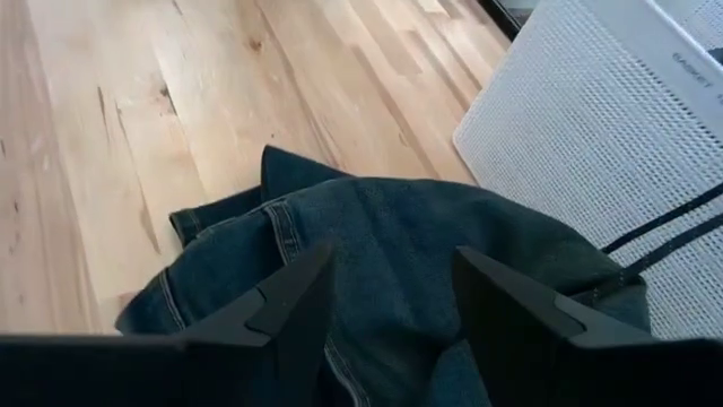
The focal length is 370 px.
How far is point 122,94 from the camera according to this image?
0.32 m

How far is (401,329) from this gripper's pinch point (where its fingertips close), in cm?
9.1

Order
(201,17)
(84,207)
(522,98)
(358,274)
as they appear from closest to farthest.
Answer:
(358,274), (84,207), (522,98), (201,17)

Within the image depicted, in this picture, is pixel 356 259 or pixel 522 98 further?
pixel 522 98

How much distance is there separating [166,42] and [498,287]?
412mm

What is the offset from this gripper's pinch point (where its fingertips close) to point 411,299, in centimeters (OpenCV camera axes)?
(1.6, 3.2, 8.5)

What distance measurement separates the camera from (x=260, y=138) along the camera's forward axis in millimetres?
351

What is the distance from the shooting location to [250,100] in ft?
1.21

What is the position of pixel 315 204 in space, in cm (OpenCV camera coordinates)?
(-2.7, 0.0, 21.1)

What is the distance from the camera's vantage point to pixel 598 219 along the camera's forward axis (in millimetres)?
302

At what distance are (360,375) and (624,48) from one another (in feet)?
0.91

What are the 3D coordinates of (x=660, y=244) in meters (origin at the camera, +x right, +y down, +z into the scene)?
(0.218, 0.030, 0.265)

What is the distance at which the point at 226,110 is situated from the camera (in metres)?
0.35

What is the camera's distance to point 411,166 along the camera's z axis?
39.7 centimetres

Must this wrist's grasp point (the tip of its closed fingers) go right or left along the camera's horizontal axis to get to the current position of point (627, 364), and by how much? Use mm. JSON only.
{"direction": "right", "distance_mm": 23}

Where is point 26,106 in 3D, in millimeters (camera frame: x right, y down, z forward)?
(-268, -77, 290)

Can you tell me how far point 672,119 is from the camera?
241 millimetres

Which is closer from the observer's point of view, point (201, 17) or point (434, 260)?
point (434, 260)

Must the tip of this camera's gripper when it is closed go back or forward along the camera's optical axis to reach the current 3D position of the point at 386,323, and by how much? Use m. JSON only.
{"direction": "forward", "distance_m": 0.078}

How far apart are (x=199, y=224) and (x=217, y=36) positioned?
229mm

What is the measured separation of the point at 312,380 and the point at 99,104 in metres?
0.34

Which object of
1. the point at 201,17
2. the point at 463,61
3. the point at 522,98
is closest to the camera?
the point at 522,98

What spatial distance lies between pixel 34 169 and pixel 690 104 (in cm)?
45.5

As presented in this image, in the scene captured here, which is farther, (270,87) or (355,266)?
(270,87)

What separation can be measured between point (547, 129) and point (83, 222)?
0.38 meters

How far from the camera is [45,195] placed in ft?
0.86

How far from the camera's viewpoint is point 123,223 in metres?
0.27
